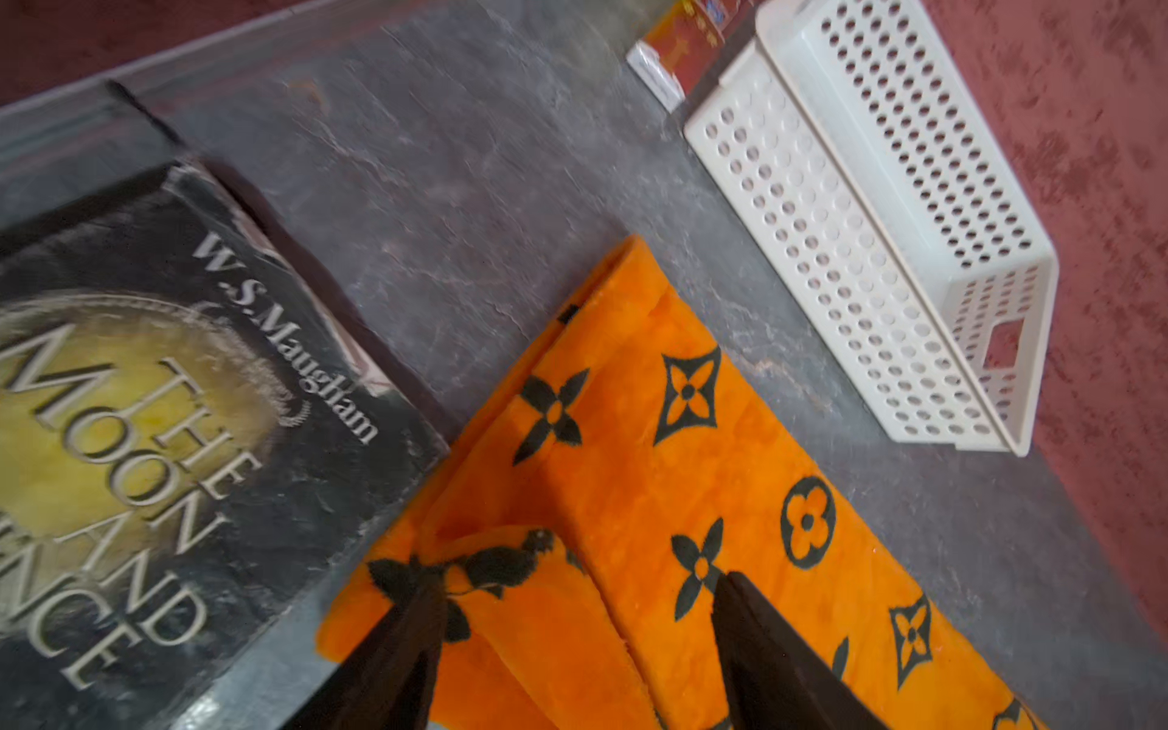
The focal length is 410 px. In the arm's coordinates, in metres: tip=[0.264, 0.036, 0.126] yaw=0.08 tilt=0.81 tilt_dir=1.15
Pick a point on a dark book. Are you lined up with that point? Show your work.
Dark book: pixel (156, 442)
Where the gripper would land if lowered vertically: (517, 554)
Gap right in the image ≈ -0.114 m
Gap up in the image ≈ 0.034 m
Image right, in the arm's axes = (cos(yaw), sin(yaw)) = (cos(0.08), sin(0.08)) = (0.997, 0.080)
Image up, in the arm's axes = (-sin(yaw), cos(yaw)) = (-0.080, 0.997)
Move = gap right × image right + gap up × image up = -0.114 × (0.997, 0.080) + 0.034 × (-0.080, 0.997) = (-0.116, 0.025) m
New position = tip + move = (0.264, 0.036) + (-0.116, 0.025) = (0.148, 0.061) m
Length of the move = √((-0.116)² + 0.025²) = 0.119 m
Lined up (within 0.02 m)? 0.119 ≥ 0.02, so no
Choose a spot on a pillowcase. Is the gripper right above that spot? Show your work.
Pillowcase: pixel (663, 479)
Where the gripper would land if lowered vertically: (517, 554)
Gap right in the image ≈ 0.108 m
Gap up in the image ≈ 0.018 m
Image right, in the arm's axes = (cos(yaw), sin(yaw)) = (cos(0.08), sin(0.08)) = (0.997, 0.080)
Image up, in the arm's axes = (-sin(yaw), cos(yaw)) = (-0.080, 0.997)
Move = gap right × image right + gap up × image up = 0.108 × (0.997, 0.080) + 0.018 × (-0.080, 0.997) = (0.106, 0.027) m
New position = tip + move = (0.264, 0.036) + (0.106, 0.027) = (0.370, 0.063) m
Length of the move = √(0.106² + 0.027²) = 0.109 m
Lined up (within 0.02 m)? 0.109 ≥ 0.02, so no
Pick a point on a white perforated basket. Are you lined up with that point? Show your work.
White perforated basket: pixel (821, 253)
Where the gripper would land if lowered vertically: (517, 554)
Gap right in the image ≈ 0.231 m
Gap up in the image ≈ 0.165 m
Image right, in the arm's axes = (cos(yaw), sin(yaw)) = (cos(0.08), sin(0.08)) = (0.997, 0.080)
Image up, in the arm's axes = (-sin(yaw), cos(yaw)) = (-0.080, 0.997)
Move = gap right × image right + gap up × image up = 0.231 × (0.997, 0.080) + 0.165 × (-0.080, 0.997) = (0.217, 0.183) m
New position = tip + move = (0.264, 0.036) + (0.217, 0.183) = (0.481, 0.219) m
Length of the move = √(0.217² + 0.183²) = 0.284 m
Lined up (within 0.02 m)? 0.284 ≥ 0.02, so no
